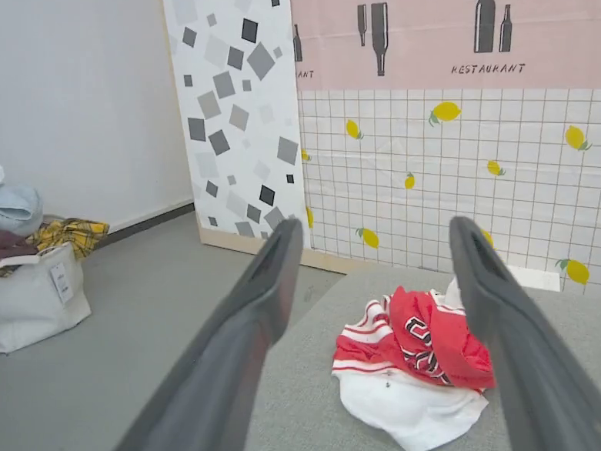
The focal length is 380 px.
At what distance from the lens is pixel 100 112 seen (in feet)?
5.36

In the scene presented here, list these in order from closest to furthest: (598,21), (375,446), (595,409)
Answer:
(595,409)
(375,446)
(598,21)

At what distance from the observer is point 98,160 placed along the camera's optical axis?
167.5 centimetres

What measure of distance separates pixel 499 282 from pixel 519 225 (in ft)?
3.28

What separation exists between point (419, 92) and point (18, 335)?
4.262 ft

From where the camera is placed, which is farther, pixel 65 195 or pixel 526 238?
pixel 65 195

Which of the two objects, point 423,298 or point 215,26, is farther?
point 215,26

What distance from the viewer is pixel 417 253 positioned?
112.6 centimetres

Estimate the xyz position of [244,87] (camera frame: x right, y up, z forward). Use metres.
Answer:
(-0.183, 0.456, 1.247)

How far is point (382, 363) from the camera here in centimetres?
38.9

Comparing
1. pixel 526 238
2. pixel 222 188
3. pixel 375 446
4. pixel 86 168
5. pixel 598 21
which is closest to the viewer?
pixel 375 446

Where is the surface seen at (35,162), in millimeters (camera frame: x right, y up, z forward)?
(-965, 236, 1499)

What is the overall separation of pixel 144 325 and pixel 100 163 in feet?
2.64

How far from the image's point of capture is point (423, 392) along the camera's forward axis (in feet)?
1.11

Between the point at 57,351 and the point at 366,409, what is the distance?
1.12 m

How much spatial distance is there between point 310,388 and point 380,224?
814 mm

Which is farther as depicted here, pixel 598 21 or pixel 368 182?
pixel 368 182

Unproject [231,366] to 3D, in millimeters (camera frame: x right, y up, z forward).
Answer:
(-12, -25, 70)

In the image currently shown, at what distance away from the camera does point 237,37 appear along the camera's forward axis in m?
1.19

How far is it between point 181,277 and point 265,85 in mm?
756

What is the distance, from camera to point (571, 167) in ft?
2.64

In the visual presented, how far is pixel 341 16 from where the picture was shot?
3.233ft

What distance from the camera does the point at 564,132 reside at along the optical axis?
2.581ft
